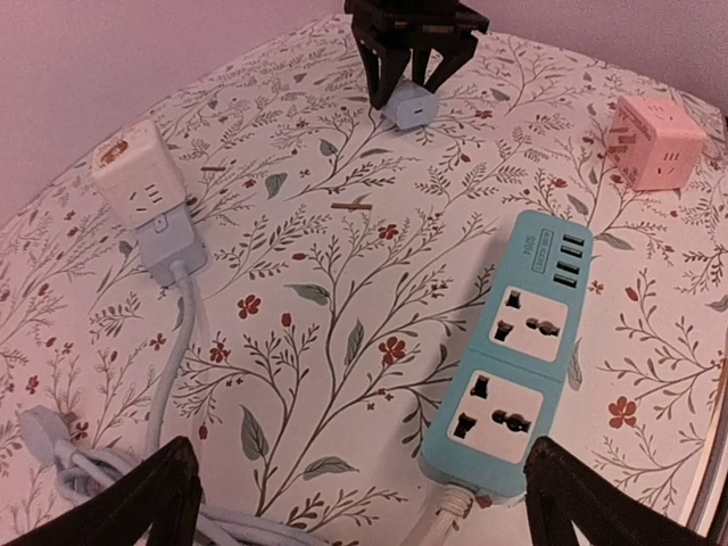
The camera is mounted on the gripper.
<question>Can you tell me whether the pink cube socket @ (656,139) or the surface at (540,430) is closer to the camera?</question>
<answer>The surface at (540,430).</answer>
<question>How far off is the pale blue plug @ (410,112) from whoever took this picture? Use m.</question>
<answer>0.309m.</answer>
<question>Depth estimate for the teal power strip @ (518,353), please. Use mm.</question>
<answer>163mm.</answer>
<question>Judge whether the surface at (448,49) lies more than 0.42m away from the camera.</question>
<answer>No.</answer>
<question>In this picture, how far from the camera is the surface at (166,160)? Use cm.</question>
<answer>24.6cm.</answer>
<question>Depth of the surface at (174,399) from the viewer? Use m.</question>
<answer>0.203m.</answer>
